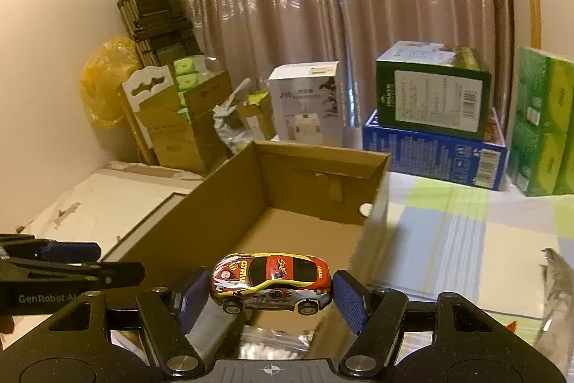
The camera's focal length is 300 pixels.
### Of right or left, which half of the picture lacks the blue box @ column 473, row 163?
left

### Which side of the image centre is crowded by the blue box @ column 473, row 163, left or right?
right

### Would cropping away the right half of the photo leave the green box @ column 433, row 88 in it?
no

